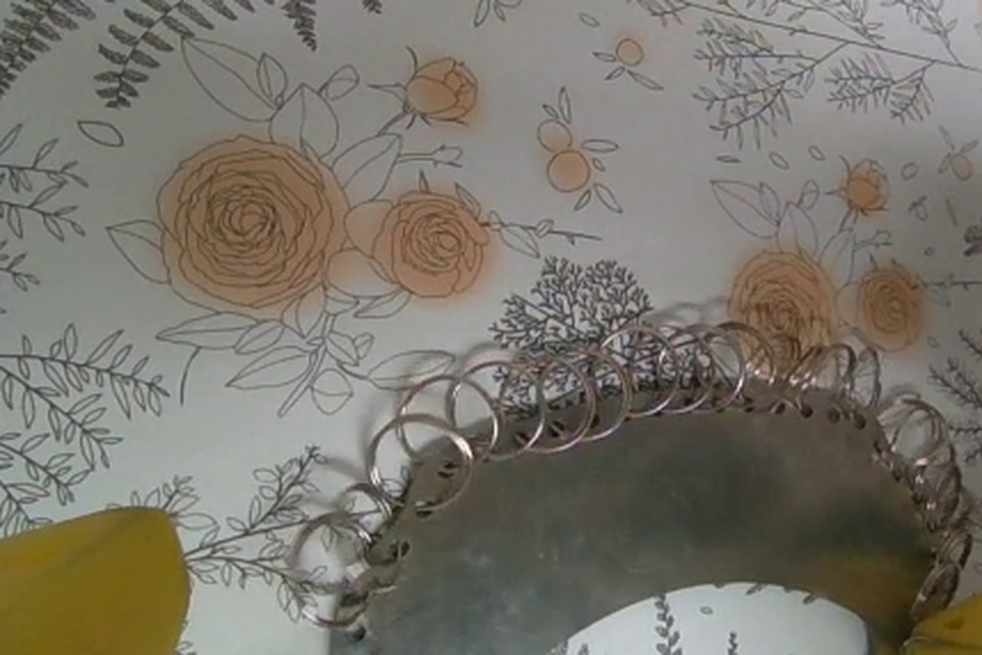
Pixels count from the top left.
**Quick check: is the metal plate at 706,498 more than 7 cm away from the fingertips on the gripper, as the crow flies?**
yep

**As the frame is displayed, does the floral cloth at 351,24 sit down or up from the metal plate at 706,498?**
up

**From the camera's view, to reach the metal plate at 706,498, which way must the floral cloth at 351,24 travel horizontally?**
right

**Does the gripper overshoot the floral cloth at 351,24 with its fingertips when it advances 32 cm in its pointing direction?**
yep

